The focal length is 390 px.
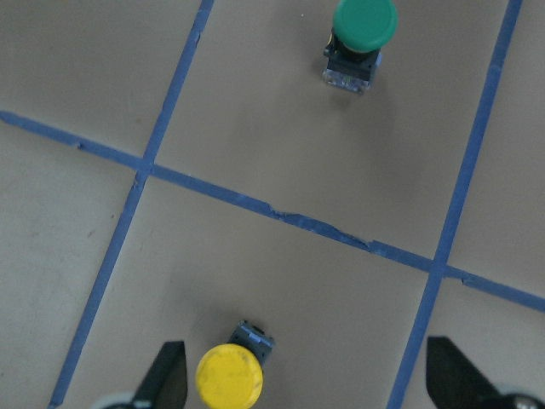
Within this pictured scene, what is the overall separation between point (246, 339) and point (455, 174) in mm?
194

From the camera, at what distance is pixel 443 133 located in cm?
29.7

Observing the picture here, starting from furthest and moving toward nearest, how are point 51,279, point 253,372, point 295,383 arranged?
point 51,279 > point 295,383 > point 253,372

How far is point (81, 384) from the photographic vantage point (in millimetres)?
300

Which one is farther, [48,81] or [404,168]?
[48,81]

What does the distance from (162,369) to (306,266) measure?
18.4 cm

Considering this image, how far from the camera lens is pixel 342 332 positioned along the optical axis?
290 mm

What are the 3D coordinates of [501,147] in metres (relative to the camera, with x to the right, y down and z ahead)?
(0.167, -0.040, 0.293)

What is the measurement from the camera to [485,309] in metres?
0.284

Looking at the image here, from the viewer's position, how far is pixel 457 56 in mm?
301

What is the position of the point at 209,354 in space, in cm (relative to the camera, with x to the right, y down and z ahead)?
(-3.9, 8.7, 22.4)

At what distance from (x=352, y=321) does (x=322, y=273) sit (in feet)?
0.136

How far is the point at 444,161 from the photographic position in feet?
0.970

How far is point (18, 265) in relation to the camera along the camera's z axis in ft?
1.028

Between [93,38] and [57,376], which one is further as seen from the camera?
[93,38]

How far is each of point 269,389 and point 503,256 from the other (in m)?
0.197

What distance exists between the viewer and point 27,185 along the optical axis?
0.319 meters
